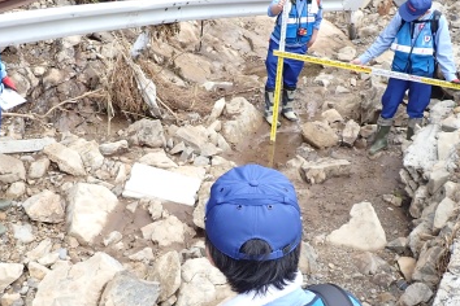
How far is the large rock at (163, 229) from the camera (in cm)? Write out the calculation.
Opposite edges: (141, 232), (192, 229)
Real span ~ 35.8 cm
Span in the image = sqrt((192 - 141)**2 + (232 - 229)**2) = 51 px
Focal length ~ 610 px
Depth = focal length * real span / span in the image = 610 * 35.8 / 51 = 428.2 cm
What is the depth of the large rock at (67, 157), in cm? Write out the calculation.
Opposite edges: (51, 143), (83, 176)
Real span ~ 35.8 cm
Span in the image = sqrt((83 - 51)**2 + (176 - 143)**2) = 46 px
Depth = focal length * real span / span in the image = 610 * 35.8 / 46 = 474.7 cm
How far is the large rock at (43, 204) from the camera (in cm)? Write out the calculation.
Opposite edges: (20, 205), (64, 205)
Real span ~ 31.4 cm
Span in the image = 64 - 20 = 44 px
Depth = focal length * real span / span in the image = 610 * 31.4 / 44 = 435.3 cm
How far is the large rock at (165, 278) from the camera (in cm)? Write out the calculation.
Opposite edges: (166, 252), (166, 300)
Real span ~ 29.4 cm
Span in the image = 300 - 252 = 48 px
Depth = focal length * real span / span in the image = 610 * 29.4 / 48 = 373.6 cm
